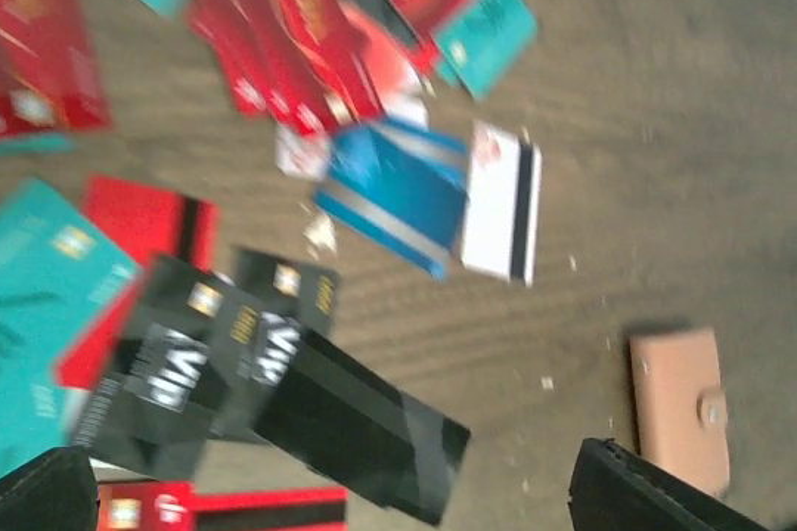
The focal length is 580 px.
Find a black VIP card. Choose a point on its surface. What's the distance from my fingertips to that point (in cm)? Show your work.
Where the fingertips would meet: at (334, 478), depth ≈ 9.5 cm
Black VIP card: at (182, 350), depth ≈ 24.5 cm
Forward = object depth - fingertip depth = 24.5 - 9.5 = 15.0 cm
Right of the fingertips ≈ -6.3 cm
Down from the fingertips ≈ 0.0 cm
Total distance = √(forward² + right² + down²) = √(15.0² + (-6.3)² + 0.0²) = 16.3 cm
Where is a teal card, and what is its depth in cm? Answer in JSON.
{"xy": [487, 37], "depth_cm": 34.9}
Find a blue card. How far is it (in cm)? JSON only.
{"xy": [378, 189], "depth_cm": 30.0}
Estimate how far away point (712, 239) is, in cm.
43.9
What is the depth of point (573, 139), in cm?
37.7
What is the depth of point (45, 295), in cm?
22.2
